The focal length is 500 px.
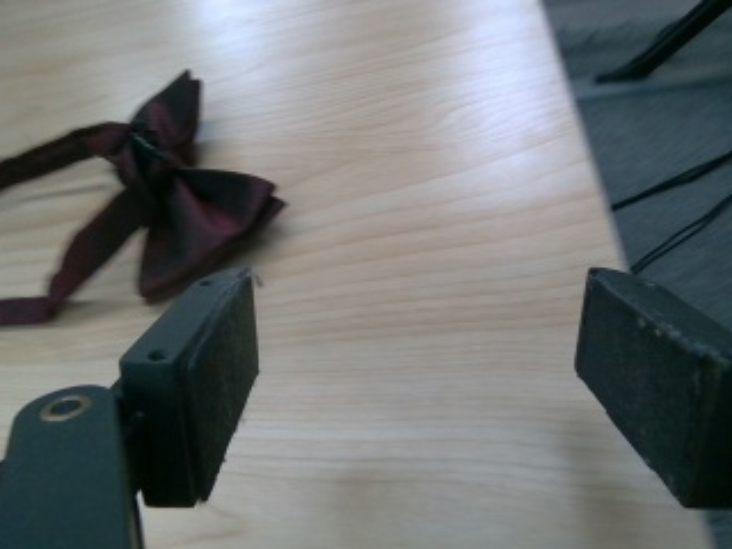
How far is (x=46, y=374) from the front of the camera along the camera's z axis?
16.9 centimetres

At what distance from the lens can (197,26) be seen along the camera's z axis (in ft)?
1.088

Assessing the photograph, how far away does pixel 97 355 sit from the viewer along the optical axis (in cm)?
16.8

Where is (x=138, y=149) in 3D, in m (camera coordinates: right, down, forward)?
(-0.092, -0.051, 0.203)

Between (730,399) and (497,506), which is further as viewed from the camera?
(497,506)

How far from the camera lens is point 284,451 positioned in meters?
0.131

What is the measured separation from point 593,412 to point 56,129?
0.306 metres

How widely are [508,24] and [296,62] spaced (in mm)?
110

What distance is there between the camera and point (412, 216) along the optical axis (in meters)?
0.173

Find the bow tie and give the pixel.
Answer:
(163, 193)

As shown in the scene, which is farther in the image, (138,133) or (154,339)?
(138,133)

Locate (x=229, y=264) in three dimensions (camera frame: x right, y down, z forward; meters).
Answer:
(-0.049, -0.004, 0.181)

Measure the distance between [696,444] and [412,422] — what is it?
7.0 centimetres

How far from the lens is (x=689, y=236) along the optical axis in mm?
901

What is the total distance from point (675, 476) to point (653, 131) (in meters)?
1.222

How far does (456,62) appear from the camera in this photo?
8.94 inches

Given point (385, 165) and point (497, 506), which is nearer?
point (497, 506)

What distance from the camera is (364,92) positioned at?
23.0 centimetres
